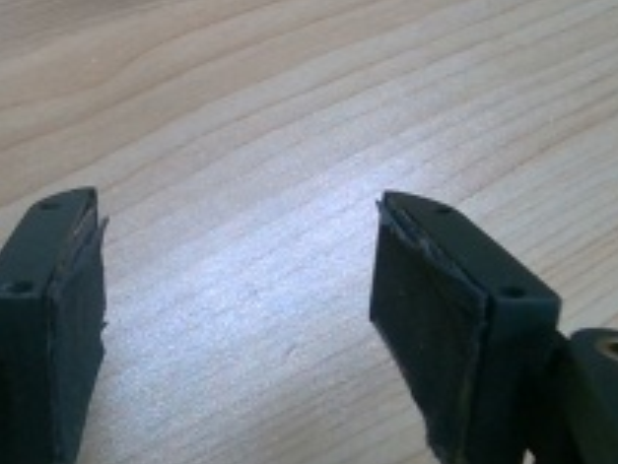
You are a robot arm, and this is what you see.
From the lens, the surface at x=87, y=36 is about 160mm away.
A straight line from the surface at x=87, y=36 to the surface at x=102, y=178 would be 44mm long.
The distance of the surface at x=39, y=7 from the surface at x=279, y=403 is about 118mm.
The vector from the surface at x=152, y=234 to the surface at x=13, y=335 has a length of 67mm.
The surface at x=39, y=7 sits 161mm from the camera.
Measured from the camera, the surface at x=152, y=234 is 138mm away.
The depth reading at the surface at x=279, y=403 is 128mm.
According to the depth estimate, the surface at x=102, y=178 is 141mm from the camera.
